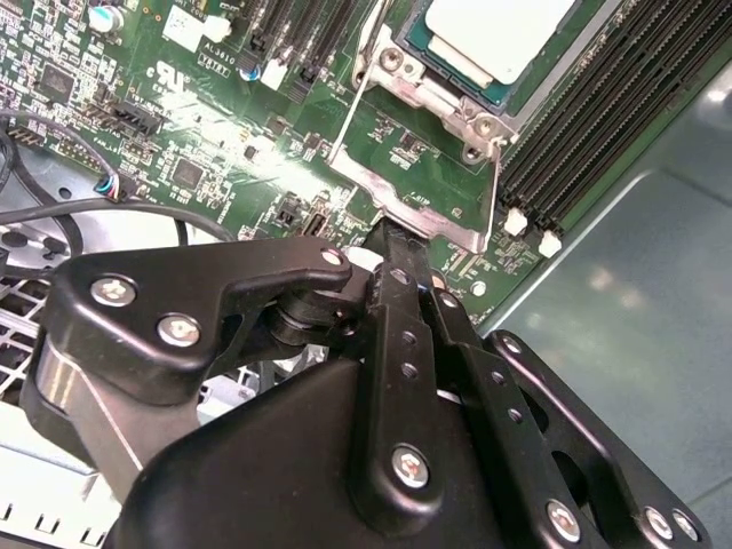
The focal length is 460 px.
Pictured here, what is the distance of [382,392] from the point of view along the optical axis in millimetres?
74

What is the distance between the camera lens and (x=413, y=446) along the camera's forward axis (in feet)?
0.217

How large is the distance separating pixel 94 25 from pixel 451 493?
18.8cm

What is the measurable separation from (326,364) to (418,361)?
0.017m

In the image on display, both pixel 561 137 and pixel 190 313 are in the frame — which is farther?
pixel 561 137

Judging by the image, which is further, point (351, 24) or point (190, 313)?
point (351, 24)

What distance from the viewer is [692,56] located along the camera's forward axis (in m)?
0.175

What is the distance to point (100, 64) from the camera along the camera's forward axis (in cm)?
17.5

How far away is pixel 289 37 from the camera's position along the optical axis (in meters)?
0.168

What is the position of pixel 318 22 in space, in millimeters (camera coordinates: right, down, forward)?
(-17, -93, 167)

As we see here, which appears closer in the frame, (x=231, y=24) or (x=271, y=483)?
(x=271, y=483)

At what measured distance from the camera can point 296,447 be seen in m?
0.064

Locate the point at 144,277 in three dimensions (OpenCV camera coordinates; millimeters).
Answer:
(-37, 1, 77)

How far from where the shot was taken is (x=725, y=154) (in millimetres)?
162

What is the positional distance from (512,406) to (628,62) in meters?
0.158

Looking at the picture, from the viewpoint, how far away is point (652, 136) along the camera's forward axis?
0.191m
